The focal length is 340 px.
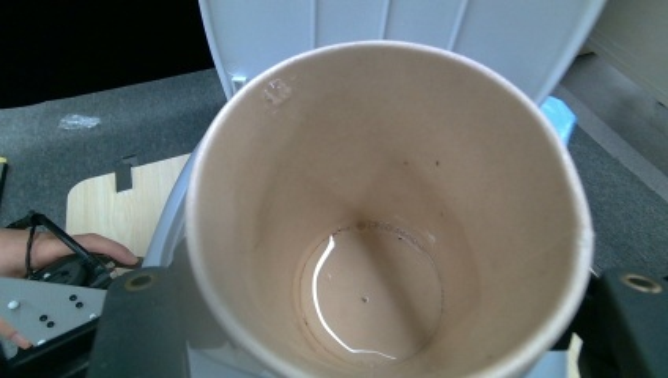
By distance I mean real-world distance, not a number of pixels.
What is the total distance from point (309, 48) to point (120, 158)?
1.40m

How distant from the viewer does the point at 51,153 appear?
51.43 inches

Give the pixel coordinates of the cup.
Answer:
(386, 213)

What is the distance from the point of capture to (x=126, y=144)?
4.411 ft

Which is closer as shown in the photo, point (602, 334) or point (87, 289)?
point (602, 334)

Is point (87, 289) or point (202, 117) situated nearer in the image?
point (87, 289)

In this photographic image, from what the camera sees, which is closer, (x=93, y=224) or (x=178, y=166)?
(x=93, y=224)

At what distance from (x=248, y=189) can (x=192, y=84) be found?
5.268ft

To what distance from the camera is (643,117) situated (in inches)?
59.49

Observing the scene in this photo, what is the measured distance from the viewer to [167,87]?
150.1cm

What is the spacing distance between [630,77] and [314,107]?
1757 millimetres

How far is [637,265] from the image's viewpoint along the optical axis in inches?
43.53

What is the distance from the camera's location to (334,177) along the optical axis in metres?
0.13

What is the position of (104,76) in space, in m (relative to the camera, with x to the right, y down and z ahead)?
(-0.843, -0.414, 1.254)

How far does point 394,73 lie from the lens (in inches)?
3.70

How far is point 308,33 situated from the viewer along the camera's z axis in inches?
6.39

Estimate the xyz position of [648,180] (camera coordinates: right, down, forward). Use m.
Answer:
(1.213, -0.031, 1.310)

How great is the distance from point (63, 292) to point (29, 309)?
2.1 centimetres
